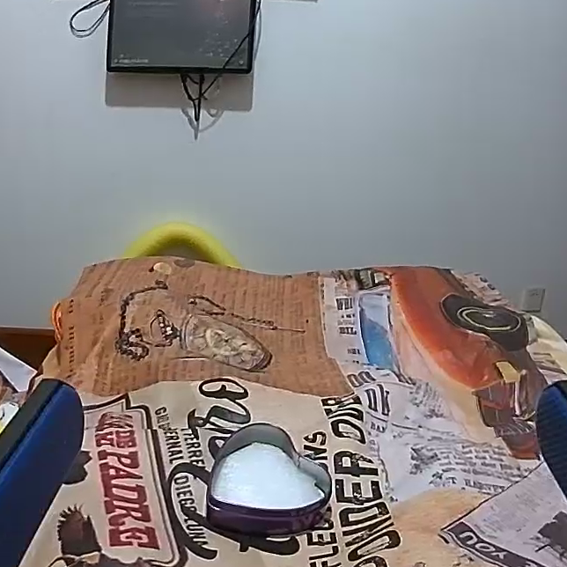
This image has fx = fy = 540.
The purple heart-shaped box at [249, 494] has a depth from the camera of 397 mm.
